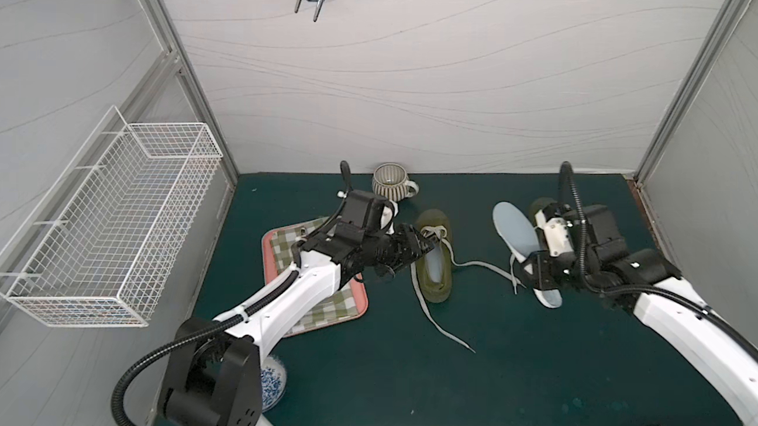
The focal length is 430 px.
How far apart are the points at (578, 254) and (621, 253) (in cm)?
5.9
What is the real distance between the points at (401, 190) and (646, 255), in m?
0.68
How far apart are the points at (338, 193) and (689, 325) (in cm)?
50.9
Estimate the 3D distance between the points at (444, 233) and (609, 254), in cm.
45.2
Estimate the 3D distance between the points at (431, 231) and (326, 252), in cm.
42.8
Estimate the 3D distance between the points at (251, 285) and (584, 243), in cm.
75.6
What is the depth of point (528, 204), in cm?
112.8
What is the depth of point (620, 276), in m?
0.55
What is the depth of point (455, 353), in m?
0.91
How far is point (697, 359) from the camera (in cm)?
49.1
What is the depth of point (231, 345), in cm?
47.1
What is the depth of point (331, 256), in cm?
60.6
